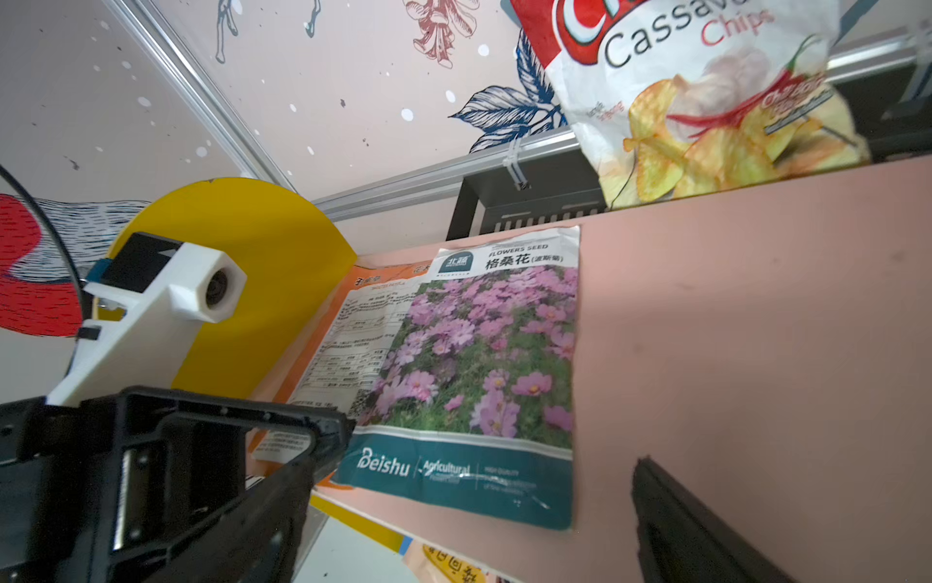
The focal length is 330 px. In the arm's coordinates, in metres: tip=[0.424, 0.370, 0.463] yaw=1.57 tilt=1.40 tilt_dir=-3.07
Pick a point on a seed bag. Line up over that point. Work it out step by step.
Seed bag: pixel (484, 364)
Going straight down, the gripper lands at: (514, 532)
Offset right in the image: about -0.006 m
Offset up in the image: about 0.068 m
Image right, in the arm's axes = (cos(yaw), sin(yaw)) = (cos(1.57), sin(1.57)) = (0.001, 1.000)
Image up, in the arm's axes = (-sin(yaw), cos(yaw)) = (-1.000, 0.001)
Move = offset right * image right + offset up * image up = -0.006 * (0.001, 1.000) + 0.068 * (-1.000, 0.001) = (-0.068, -0.006) m
New position = tip + move = (0.424, 0.370) + (-0.068, -0.006) = (0.356, 0.364) m
Distance to move = sqrt((-0.068)^2 + (-0.006)^2) = 0.068 m
Lined up already (within 0.02 m)? 0.068 >= 0.02, so no
